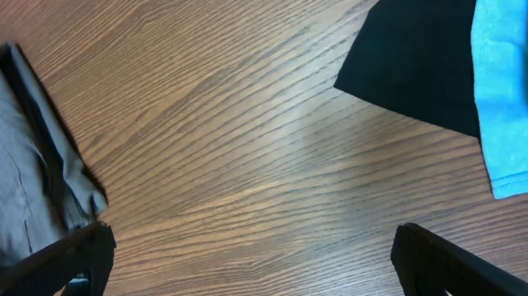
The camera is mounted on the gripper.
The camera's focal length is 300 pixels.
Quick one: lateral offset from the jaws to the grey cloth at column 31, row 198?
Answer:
30 centimeters to the left
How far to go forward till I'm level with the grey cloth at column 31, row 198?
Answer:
26 centimeters
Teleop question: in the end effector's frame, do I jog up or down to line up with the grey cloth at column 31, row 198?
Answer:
down
